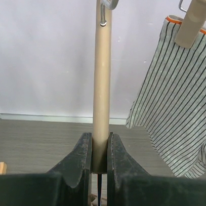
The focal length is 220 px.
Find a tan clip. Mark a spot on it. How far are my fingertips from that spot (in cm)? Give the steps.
Where the fingertips would meet: pixel (97, 139), depth ~ 14.9 cm
Tan clip: pixel (193, 18), depth ~ 21.7 cm
Ahead = object depth - fingertip depth = 21.7 - 14.9 = 6.8 cm
Right of the fingertips ~ 9.4 cm
Down from the fingertips ~ -11.3 cm
Straight-line distance = sqrt(ahead**2 + right**2 + down**2) = sqrt(6.8**2 + 9.4**2 + (-11.3)**2) = 16.2 cm
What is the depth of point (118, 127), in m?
0.696
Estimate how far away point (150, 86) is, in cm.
32.0
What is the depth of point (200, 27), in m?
0.222
